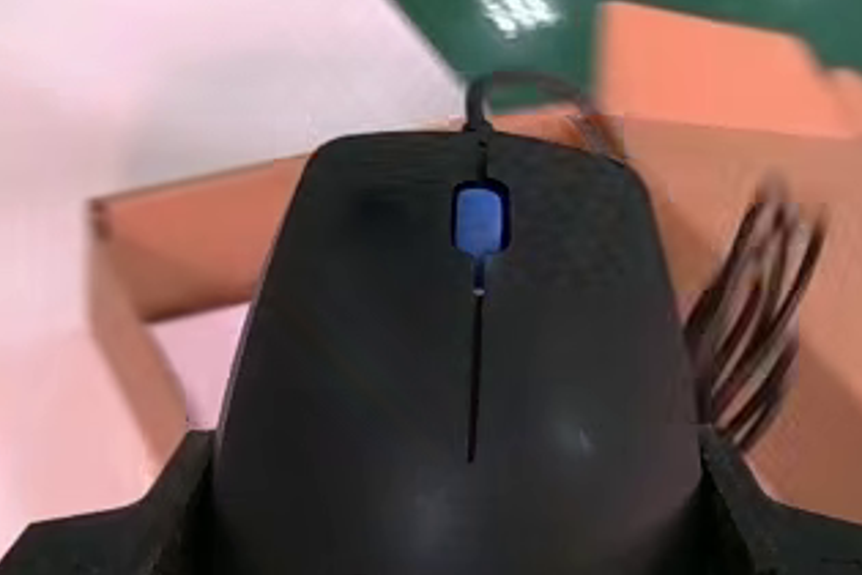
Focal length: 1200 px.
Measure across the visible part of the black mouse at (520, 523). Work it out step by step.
Physical size ≈ 5.6 cm
Edge pixels: (210, 531), (700, 519)
Apparent size = √((700 − 210)² + (531 − 519)²) = 490 px
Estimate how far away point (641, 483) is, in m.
0.132
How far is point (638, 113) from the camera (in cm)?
40.1
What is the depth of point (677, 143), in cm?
39.8
